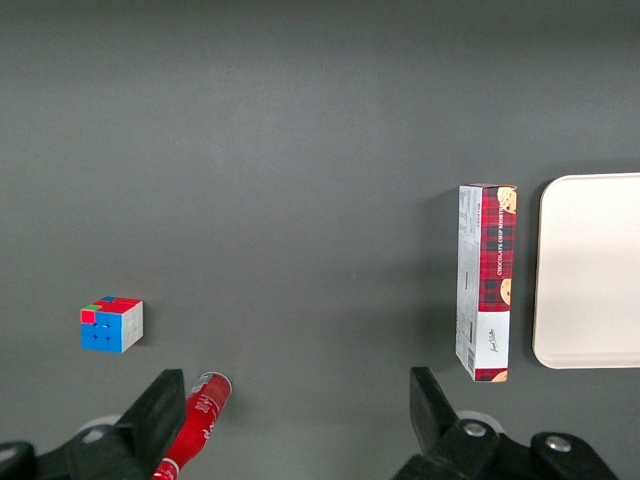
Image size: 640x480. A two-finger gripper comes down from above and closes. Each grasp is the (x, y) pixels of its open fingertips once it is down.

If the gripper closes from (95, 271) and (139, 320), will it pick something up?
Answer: No

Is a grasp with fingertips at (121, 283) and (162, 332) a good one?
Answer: No

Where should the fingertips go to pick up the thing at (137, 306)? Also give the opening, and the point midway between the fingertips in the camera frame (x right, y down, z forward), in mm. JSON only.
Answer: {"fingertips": [[95, 297], [137, 346]], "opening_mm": 90, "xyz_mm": [-294, 109, 549]}

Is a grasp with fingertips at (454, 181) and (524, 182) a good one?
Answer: No

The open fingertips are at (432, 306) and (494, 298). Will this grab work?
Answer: No

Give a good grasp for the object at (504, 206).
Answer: [[455, 282], [515, 281]]

